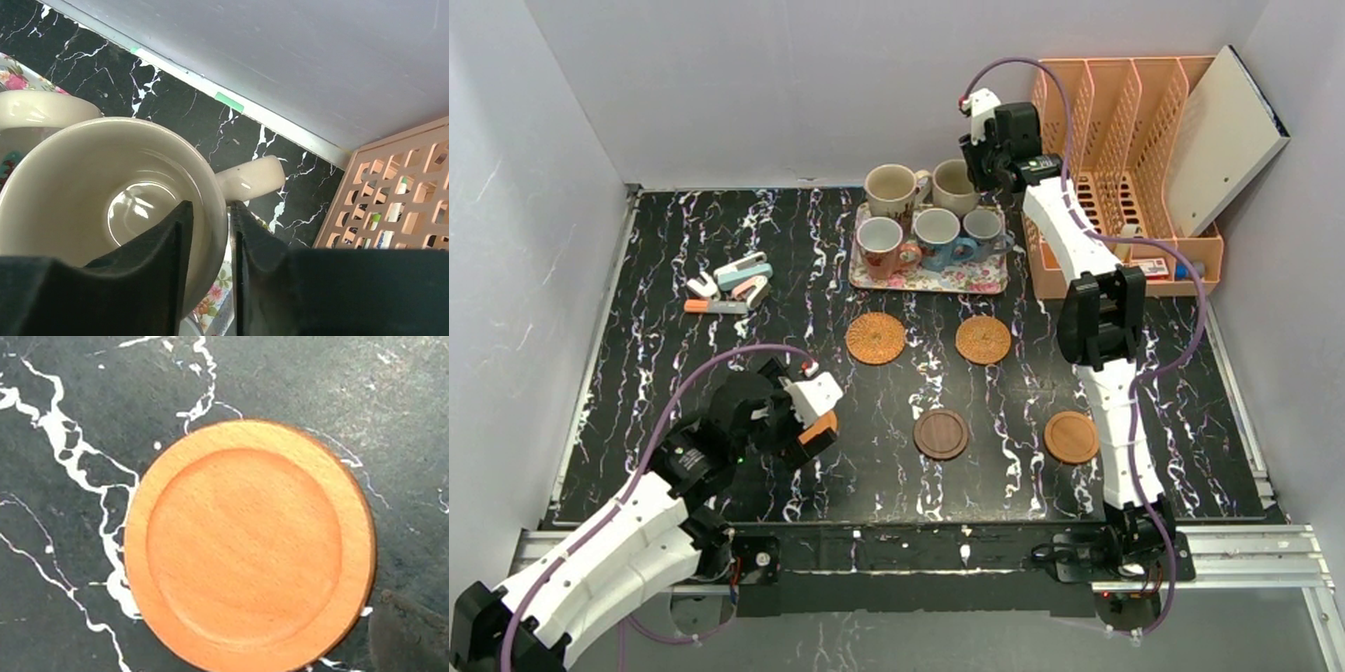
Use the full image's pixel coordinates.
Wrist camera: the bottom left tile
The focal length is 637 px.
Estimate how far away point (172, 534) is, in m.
0.230
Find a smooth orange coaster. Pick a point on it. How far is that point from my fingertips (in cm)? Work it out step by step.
Where the fingertips would meet: at (179, 599), depth ~ 14.9 cm
Smooth orange coaster: at (250, 548), depth ~ 22.1 cm
Forward = object depth - fingertip depth = 22.1 - 14.9 = 7.2 cm
Right of the fingertips ~ 2.3 cm
Down from the fingertips ~ -0.9 cm
Straight-line distance = sqrt(forward**2 + right**2 + down**2) = sqrt(7.2**2 + 2.3**2 + (-0.9)**2) = 7.6 cm
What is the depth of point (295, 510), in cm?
21.6
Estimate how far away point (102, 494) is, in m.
0.247
